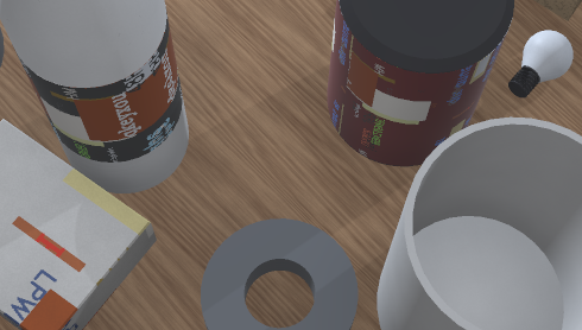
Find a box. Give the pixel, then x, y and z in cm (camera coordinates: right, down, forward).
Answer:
(29,236), at (-11.5, 3.2, 47.0)

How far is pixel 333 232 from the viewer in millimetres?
501

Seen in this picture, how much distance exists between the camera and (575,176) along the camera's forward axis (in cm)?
41.9

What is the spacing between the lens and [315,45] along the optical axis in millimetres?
539

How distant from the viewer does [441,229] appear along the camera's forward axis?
0.498 meters

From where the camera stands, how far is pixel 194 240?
1.637ft

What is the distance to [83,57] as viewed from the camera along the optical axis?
379 millimetres

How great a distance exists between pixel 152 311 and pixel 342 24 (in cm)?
16.2

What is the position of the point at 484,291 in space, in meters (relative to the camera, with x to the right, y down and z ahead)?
(0.091, 0.060, 0.487)

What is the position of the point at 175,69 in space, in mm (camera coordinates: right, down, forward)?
(-49, -41, 448)

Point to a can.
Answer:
(415,38)

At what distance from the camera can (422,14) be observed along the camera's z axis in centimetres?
42.1

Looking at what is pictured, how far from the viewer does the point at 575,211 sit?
0.440 metres
